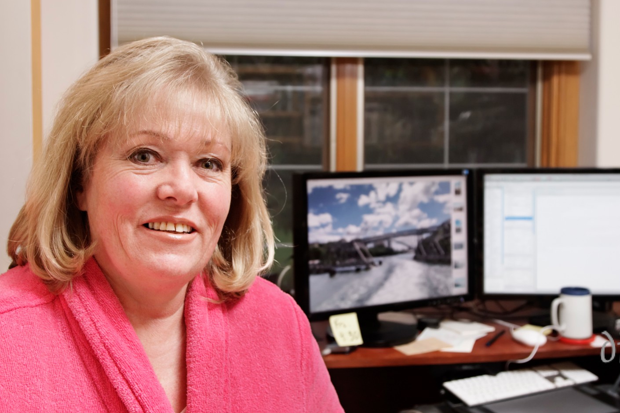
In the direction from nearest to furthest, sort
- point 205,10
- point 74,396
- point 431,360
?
point 74,396 → point 431,360 → point 205,10

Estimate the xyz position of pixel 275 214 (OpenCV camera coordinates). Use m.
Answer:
(-0.13, 0.03, 2.50)

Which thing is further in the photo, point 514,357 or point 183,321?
point 514,357

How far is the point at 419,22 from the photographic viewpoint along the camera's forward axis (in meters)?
2.34

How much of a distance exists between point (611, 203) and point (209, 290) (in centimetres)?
138

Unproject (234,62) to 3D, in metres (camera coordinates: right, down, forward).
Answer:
(-0.29, -0.55, 2.46)

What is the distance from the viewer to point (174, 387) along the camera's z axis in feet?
3.49

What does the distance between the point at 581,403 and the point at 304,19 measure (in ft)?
5.00

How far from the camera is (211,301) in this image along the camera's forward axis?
1.13 meters

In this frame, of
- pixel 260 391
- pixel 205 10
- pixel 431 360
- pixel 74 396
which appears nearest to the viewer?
pixel 74 396

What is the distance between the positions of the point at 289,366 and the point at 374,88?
1577mm

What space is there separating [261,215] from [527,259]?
1093mm

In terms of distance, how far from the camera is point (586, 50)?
242 cm

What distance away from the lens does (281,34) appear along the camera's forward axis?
230cm

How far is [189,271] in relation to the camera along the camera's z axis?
3.34ft

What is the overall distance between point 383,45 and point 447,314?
0.99m

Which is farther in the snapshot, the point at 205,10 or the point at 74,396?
the point at 205,10

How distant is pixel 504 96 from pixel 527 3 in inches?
15.0

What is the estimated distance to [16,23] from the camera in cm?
151

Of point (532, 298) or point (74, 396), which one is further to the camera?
point (532, 298)

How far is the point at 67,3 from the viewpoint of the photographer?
223cm

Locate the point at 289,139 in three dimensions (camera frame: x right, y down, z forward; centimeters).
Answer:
(-8, -26, 252)

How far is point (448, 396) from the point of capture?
1.70 metres
